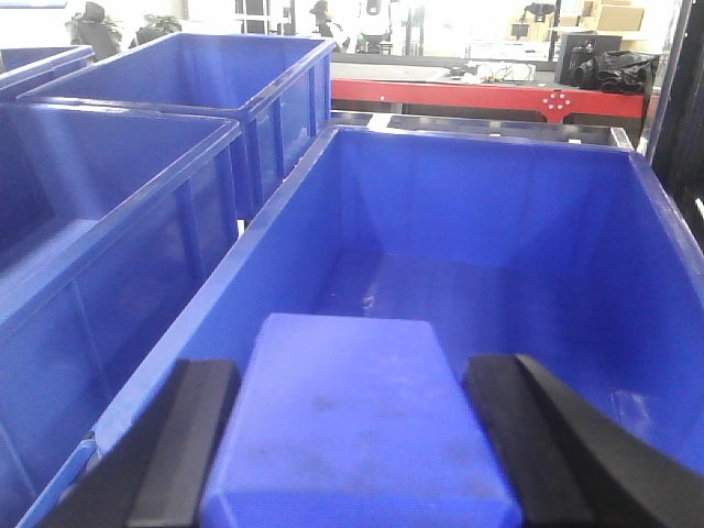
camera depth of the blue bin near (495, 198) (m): 0.65
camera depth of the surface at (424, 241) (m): 0.69
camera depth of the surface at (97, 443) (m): 0.26
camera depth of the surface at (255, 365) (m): 0.10
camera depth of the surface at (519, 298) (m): 0.63
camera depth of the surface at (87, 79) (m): 0.88
